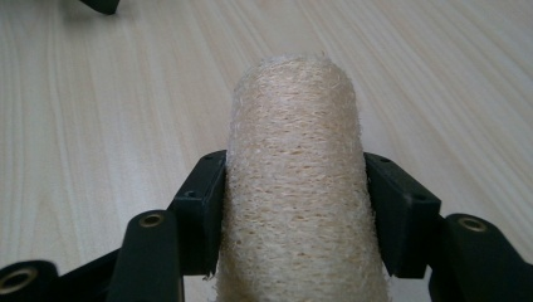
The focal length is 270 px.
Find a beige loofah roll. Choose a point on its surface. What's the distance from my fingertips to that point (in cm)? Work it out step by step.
Where the fingertips would meet: pixel (287, 166), depth ≈ 11.2 cm
Beige loofah roll: pixel (301, 254), depth ≈ 6.2 cm
Ahead = object depth - fingertip depth = 6.2 - 11.2 = -5.0 cm
Right of the fingertips ≈ -0.1 cm
Down from the fingertips ≈ 1.7 cm
Straight-line distance = √(ahead² + right² + down²) = √((-5.0)² + (-0.1)² + 1.7²) = 5.3 cm
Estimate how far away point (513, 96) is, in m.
0.168
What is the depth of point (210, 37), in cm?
19.7
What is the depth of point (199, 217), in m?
0.066
